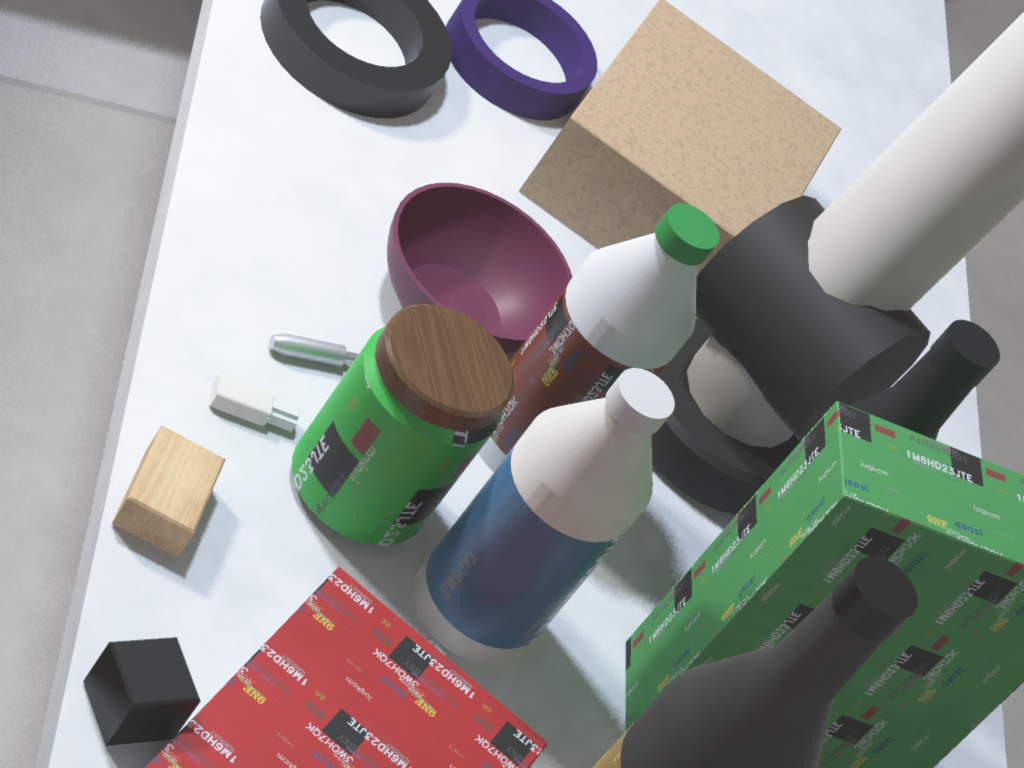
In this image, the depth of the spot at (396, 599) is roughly 1.44 m.
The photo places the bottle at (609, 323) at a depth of 1.45 m.
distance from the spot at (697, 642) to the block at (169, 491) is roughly 0.27 m
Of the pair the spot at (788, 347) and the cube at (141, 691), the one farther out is the spot at (788, 347).
